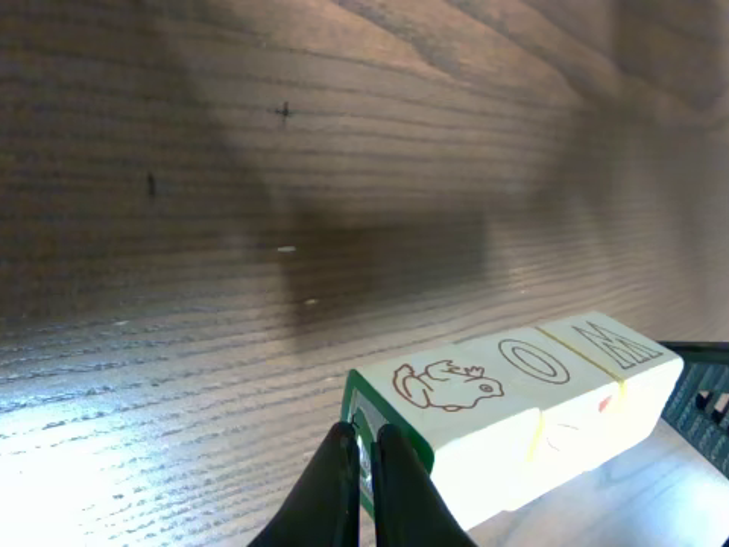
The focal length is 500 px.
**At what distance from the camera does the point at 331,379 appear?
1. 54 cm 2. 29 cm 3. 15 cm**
3

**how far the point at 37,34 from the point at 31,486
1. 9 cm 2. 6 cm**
1

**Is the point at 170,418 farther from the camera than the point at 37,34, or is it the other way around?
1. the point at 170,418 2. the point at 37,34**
1

